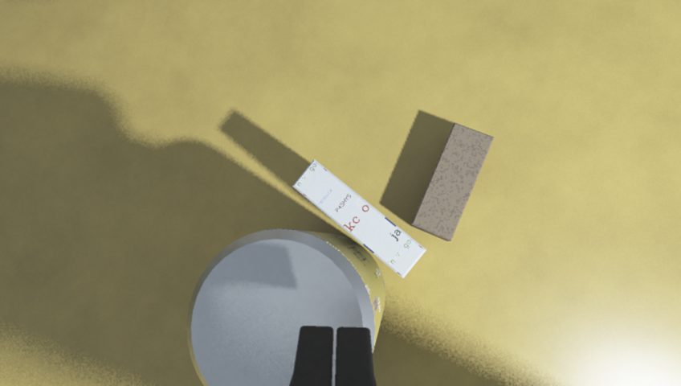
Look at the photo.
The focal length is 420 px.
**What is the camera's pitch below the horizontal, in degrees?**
79

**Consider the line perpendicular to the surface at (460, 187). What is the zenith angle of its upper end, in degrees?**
0

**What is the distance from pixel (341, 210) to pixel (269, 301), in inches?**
2.0

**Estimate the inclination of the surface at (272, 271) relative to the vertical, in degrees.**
90

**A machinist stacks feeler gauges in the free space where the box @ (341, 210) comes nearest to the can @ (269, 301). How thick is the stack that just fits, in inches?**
0.2

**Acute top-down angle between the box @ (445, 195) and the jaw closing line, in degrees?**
68

